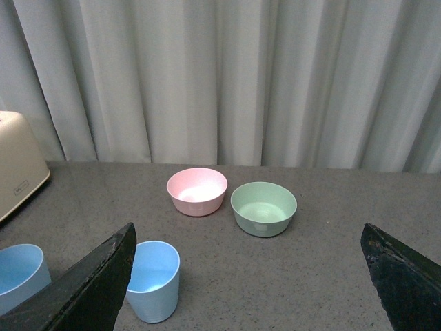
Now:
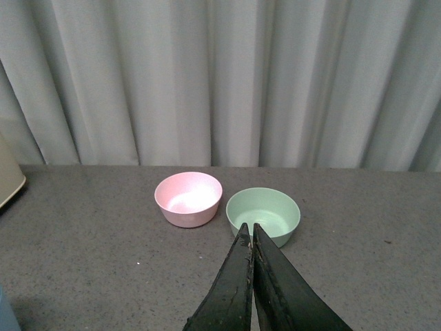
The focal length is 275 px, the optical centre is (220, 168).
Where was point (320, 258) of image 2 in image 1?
[314, 244]
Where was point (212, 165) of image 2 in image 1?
[218, 163]
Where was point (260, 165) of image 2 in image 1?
[262, 165]
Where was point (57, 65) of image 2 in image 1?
[82, 71]
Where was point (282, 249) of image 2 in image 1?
[280, 236]
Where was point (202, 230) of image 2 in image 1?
[208, 219]
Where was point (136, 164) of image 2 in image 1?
[148, 162]
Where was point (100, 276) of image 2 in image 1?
hidden
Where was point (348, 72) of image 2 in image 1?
[343, 79]
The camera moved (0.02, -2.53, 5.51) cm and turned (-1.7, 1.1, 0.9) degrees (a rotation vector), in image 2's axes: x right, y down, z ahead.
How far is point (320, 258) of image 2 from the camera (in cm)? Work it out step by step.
Match in image 1: (314, 244)
Lens distortion: small
Without the rotation = (314, 244) rotated by (1.7, -1.1, -0.9) degrees = (309, 233)
Disparity in y = 233 - 258 = -25 px
Pixels from centre = 233 - 168 = 65 px
Depth = (focal length · move down - pixels from centre · move ahead) / disparity = (275 · (-2.53) - 65 · 5.51) / (-25) = (-695.75 - 358.15) / (-25) = -1053.9 / (-25) = 42.2 cm
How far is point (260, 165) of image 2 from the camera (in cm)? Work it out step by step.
Match in image 1: (262, 165)
Lens distortion: small
Without the rotation = (262, 165) rotated by (1.7, -1.1, -0.9) degrees = (257, 156)
Disparity in y = 156 - 165 = -9 px, too small to triangulate
Depth by eye ≈ 68.2 cm
